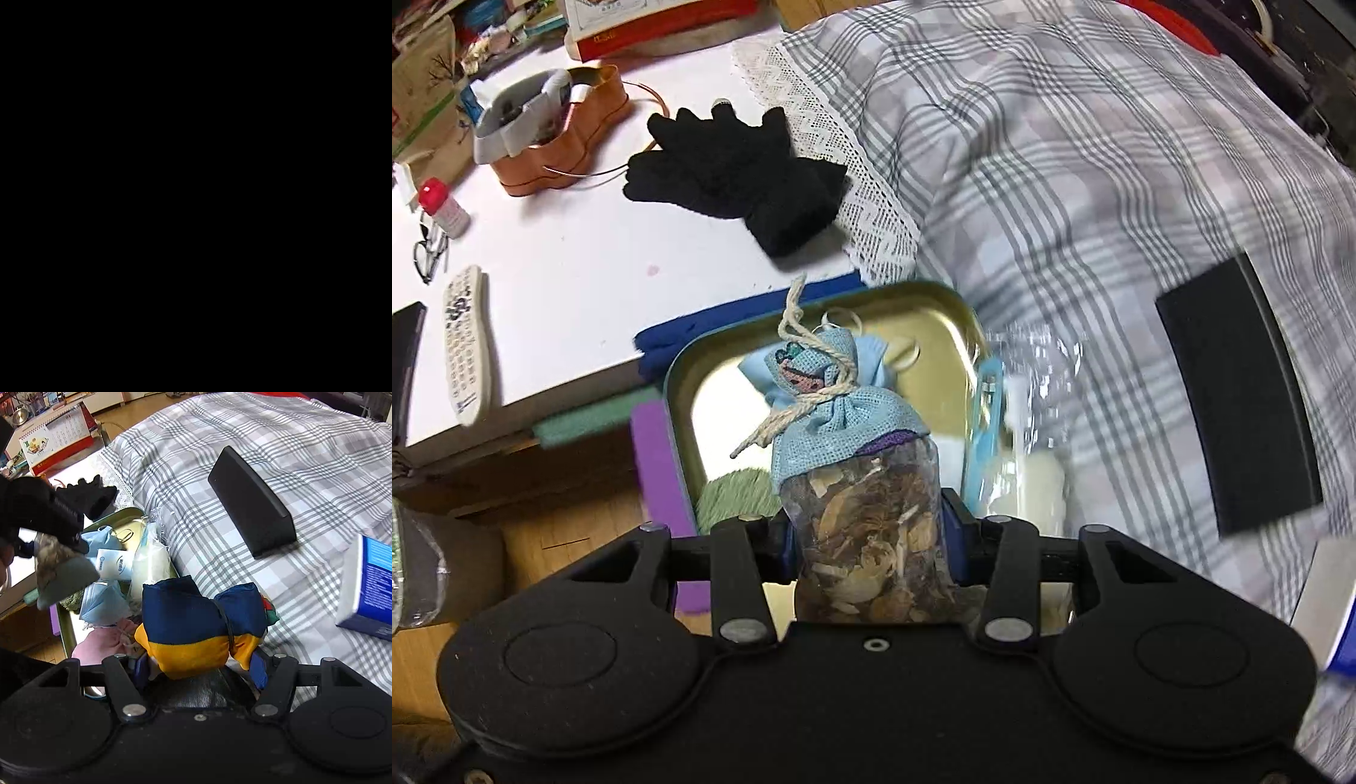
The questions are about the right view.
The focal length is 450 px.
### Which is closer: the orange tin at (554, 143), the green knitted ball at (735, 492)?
green knitted ball

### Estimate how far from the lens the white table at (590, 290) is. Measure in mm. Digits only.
309

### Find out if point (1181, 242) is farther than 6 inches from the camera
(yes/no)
yes

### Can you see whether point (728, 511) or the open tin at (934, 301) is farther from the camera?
open tin at (934, 301)

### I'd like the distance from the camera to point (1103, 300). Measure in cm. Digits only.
25

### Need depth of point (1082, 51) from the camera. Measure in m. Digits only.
0.33

